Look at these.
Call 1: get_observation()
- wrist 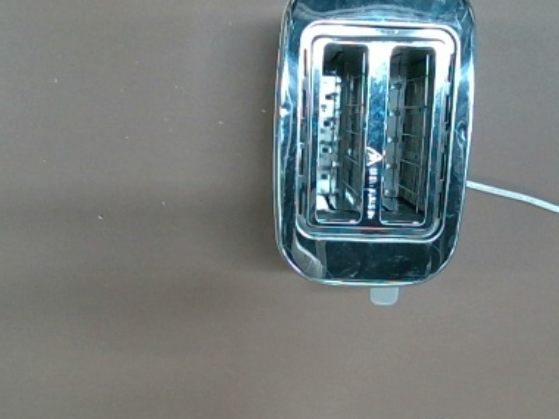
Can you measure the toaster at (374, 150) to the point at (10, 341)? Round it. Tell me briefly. My estimate is 19 in.
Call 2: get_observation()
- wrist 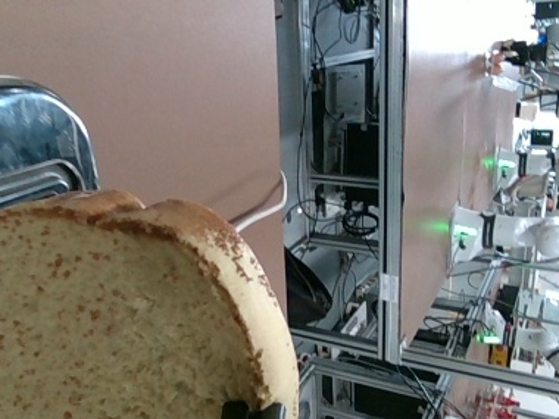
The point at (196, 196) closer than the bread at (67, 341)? No
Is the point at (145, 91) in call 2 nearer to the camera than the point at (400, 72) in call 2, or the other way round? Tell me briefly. The point at (145, 91) in call 2, I think.
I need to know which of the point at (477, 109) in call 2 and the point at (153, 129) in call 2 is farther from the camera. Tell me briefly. The point at (477, 109) in call 2 lies farther out.
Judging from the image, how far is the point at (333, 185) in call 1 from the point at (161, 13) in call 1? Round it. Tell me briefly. Approximately 11 in.
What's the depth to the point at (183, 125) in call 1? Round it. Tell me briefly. Estimated at 25 in.
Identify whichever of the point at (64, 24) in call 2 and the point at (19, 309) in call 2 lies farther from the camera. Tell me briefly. The point at (64, 24) in call 2 sits farther back.
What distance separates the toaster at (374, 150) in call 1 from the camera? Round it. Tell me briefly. It's 18 in away.
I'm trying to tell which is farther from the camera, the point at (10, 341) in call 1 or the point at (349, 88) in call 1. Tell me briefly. That would be the point at (10, 341) in call 1.
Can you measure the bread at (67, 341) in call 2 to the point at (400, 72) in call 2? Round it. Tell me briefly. ~52 in
